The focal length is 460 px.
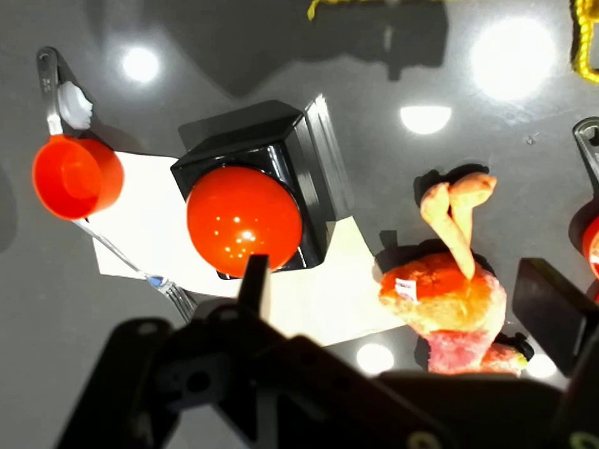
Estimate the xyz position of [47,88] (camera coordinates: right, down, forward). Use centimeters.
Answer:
(-22.0, -11.9, 40.7)

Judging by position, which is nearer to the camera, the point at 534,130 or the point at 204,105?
the point at 534,130

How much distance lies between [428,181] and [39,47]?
0.358m

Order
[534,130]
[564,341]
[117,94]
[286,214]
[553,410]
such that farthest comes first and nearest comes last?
[117,94] > [534,130] > [286,214] > [564,341] > [553,410]

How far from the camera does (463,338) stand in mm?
366

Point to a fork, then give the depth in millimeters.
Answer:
[176,296], 511 millimeters

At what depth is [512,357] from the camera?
1.338 feet

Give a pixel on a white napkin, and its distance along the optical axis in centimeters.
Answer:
(316, 299), 47.0 centimeters

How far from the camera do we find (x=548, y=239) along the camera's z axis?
38.1cm

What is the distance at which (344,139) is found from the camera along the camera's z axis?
38.2 centimetres

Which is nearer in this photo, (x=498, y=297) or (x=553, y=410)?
(x=553, y=410)

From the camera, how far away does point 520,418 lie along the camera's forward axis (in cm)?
8.4

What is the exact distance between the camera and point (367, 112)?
1.202 feet

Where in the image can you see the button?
(243, 222)

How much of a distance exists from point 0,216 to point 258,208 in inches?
14.61

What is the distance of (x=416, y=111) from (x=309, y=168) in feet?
0.312

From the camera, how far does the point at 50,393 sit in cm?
67.1

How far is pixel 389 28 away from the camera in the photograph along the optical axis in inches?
13.14

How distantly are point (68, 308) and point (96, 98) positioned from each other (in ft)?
0.926

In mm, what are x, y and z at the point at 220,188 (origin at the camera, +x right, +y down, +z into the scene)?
(-55, -25, 319)
